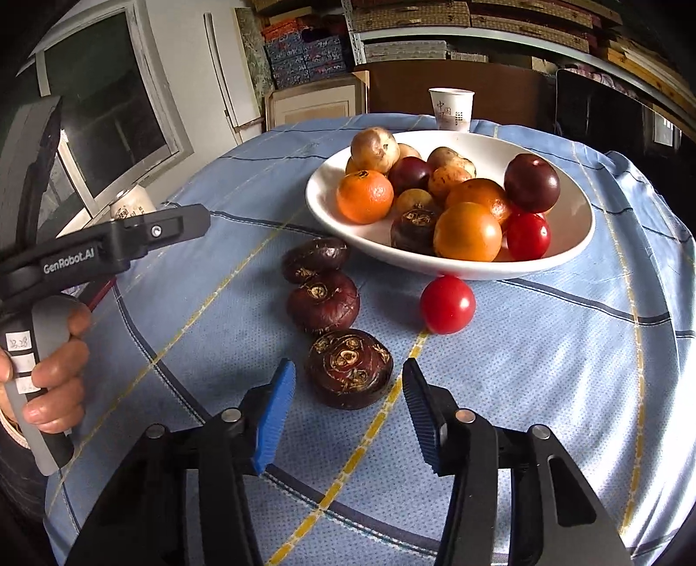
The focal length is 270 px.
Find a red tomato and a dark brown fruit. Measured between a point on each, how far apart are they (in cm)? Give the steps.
Red tomato: pixel (448, 303), depth ≈ 12.7 cm
Dark brown fruit: pixel (349, 368), depth ≈ 11.6 cm
Gap in the image plane ≈ 5.7 cm
Depth gap = 12.7 - 11.6 = 1.1 cm
Distance = √(gap in the image plane² + depth gap²) = √(5.7² + 1.1²) = 5.8 cm
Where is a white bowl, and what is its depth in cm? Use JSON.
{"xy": [571, 219], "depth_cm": 15.6}
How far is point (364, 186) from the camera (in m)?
0.18
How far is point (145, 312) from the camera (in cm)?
20.5
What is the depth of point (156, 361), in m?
0.16
